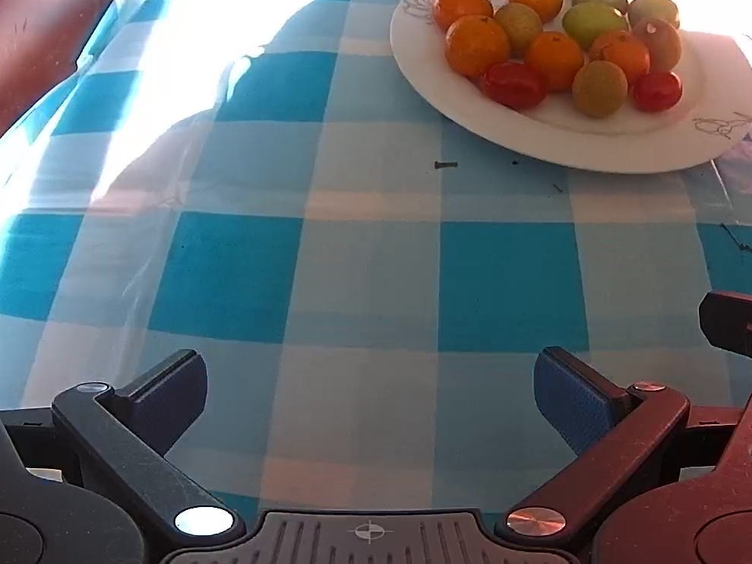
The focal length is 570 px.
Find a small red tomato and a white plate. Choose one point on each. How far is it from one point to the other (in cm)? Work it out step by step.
Small red tomato: pixel (512, 83), depth ≈ 24.8 cm
White plate: pixel (714, 114), depth ≈ 23.9 cm
Gap in the image plane ≈ 10.5 cm
Depth gap = 24.8 − 23.9 = 0.9 cm
Total distance = √(gap in the image plane² + depth gap²) = √(10.5² + 0.9²) = 10.5 cm
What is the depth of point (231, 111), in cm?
27.8
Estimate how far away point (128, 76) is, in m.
0.31
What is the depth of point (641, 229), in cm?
21.7
